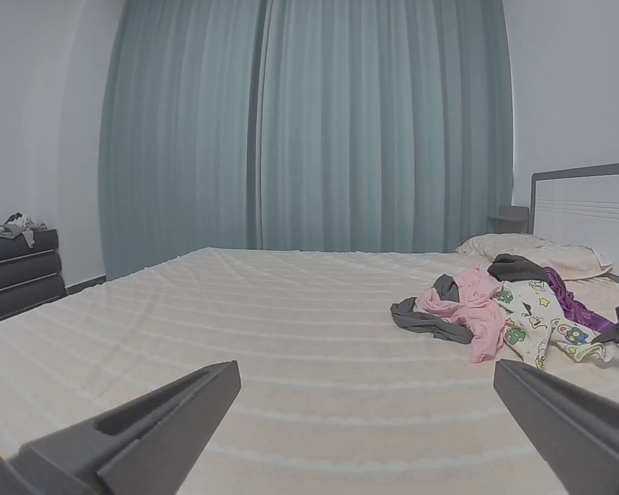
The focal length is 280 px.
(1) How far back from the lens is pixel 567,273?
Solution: I'd say 734 mm.
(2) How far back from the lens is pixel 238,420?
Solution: I'd say 354 mm.
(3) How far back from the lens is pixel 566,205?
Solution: I'd say 932 mm.
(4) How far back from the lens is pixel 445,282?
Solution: I'd say 646 mm.
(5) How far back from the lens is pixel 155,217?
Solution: I'd say 2072 mm.
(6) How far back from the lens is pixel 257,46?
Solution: I'd say 1698 mm.
